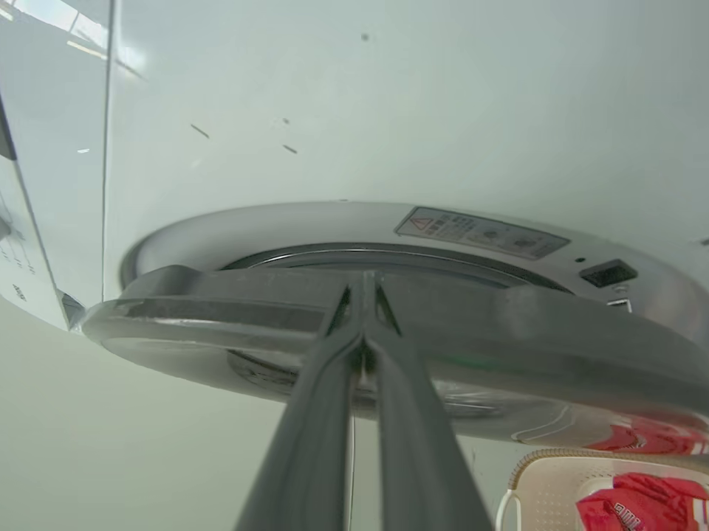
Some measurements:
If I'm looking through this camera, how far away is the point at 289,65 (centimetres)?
It's about 10.4 centimetres away.
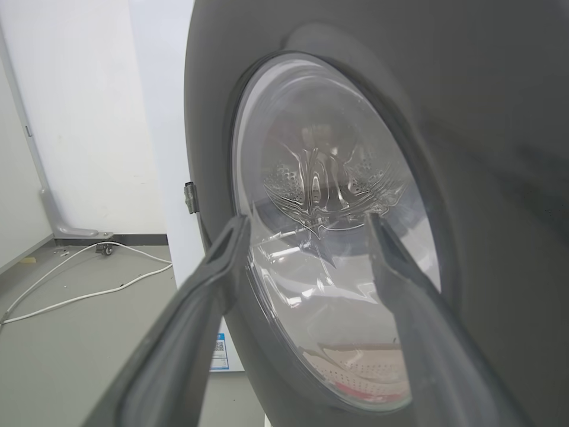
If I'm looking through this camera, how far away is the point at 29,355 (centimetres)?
It's about 76.8 centimetres away.
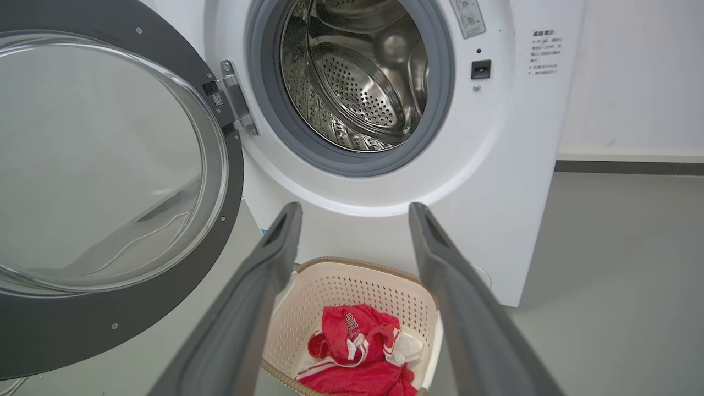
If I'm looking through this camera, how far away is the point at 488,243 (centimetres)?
It's about 47.1 centimetres away.
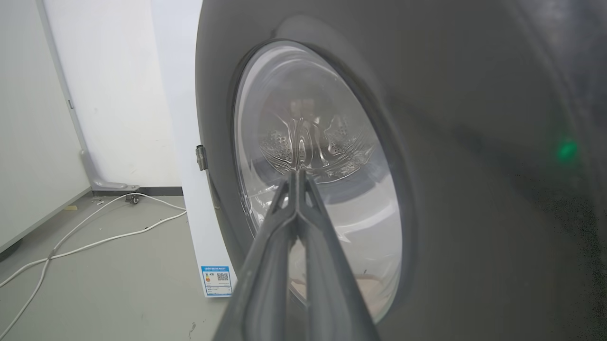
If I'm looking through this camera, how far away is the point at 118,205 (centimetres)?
It's about 107.8 centimetres away.
